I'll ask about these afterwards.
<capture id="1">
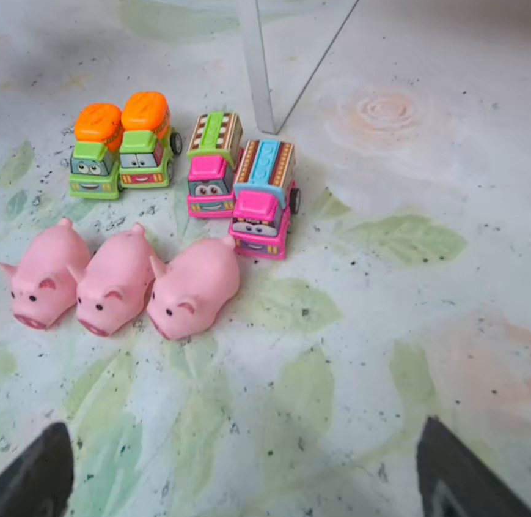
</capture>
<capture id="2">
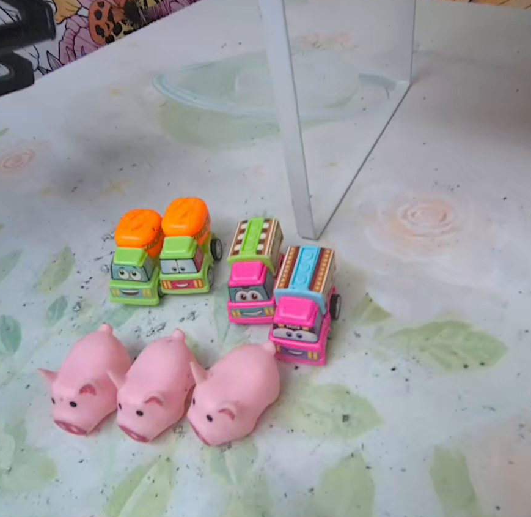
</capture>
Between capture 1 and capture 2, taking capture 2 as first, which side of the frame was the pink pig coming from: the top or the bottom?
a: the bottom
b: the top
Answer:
a: the bottom
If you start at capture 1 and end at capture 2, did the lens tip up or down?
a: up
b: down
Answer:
a: up
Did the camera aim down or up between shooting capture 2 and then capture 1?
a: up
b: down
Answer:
b: down
